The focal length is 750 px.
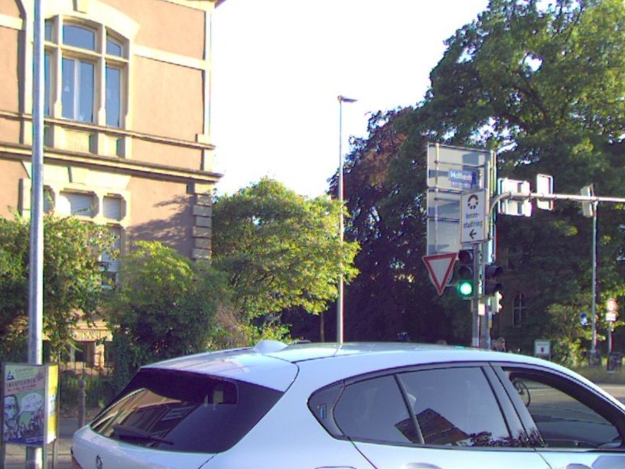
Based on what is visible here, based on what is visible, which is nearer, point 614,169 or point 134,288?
point 134,288

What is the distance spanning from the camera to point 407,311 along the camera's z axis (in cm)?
6389

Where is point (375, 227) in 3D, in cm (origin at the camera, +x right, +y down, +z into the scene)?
(529, -48, 6586)

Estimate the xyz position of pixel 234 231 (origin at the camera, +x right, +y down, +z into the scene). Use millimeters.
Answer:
(-2187, -70, 20910)

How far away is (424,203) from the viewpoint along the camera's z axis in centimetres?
2022

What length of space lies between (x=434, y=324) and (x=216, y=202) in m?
54.3

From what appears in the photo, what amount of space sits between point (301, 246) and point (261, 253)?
2.68 meters

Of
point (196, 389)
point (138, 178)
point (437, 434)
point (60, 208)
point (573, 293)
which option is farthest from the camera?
point (573, 293)

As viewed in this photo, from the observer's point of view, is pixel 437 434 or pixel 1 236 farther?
pixel 1 236

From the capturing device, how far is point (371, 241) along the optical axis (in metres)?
63.0

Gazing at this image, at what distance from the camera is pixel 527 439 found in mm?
4158

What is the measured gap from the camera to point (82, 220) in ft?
50.5

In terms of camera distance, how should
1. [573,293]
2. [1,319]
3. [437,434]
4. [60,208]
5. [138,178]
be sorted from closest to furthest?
[437,434] → [1,319] → [60,208] → [138,178] → [573,293]

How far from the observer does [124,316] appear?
13911 mm

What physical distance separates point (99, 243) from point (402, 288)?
49.9 metres

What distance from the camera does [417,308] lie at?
64.7m

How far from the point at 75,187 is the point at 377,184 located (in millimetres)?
47105

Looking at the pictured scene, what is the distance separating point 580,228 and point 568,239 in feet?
7.08

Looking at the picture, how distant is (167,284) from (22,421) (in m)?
6.21

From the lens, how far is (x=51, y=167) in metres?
18.2

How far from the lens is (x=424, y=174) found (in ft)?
66.9

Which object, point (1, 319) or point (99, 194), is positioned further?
point (99, 194)

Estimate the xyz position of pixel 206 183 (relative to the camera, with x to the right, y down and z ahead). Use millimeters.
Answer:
(-3243, -1468, 23067)
